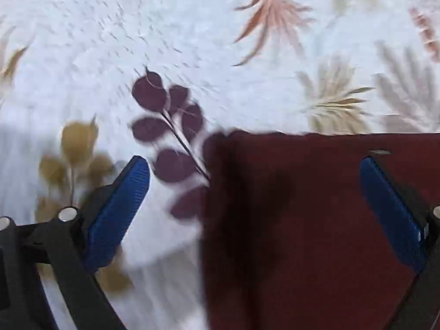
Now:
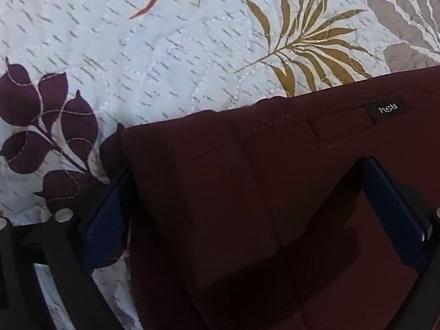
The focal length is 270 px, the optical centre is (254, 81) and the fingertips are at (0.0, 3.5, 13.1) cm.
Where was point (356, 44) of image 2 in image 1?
[366, 111]
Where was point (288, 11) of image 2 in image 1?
[324, 82]
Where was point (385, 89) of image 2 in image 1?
[385, 142]
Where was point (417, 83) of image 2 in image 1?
[404, 142]
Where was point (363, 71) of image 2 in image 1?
[368, 129]
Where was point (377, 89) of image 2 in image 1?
[380, 141]
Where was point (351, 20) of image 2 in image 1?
[365, 94]
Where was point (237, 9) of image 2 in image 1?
[294, 76]
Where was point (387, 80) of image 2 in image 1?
[387, 136]
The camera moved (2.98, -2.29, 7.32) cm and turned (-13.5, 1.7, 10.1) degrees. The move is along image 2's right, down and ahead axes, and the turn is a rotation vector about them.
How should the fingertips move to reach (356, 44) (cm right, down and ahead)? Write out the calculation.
Match in image 1: (366, 111)
Lens distortion: too large to triangulate
Estimated depth: about 16.3 cm
Right of the camera: about 6.6 cm
Down from the camera: about -2.4 cm
From the fingertips = (right, down, depth) - fingertips = (6.6, -2.4, 16.3) - (0.0, 3.5, 13.1) = (6.6, -5.9, 3.2) cm
Would the fingertips close on that exact spot? no
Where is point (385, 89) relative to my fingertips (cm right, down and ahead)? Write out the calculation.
Match in image 1: (385, 142)
Lens distortion: too large to triangulate
Estimated depth: about 14.8 cm
Right of the camera: about 7.8 cm
Down from the camera: about 0.5 cm
From the fingertips = (right, down, depth) - fingertips = (7.8, 0.5, 14.8) - (0.0, 3.5, 13.1) = (7.8, -3.0, 1.7) cm
Would the fingertips close on that exact spot? no
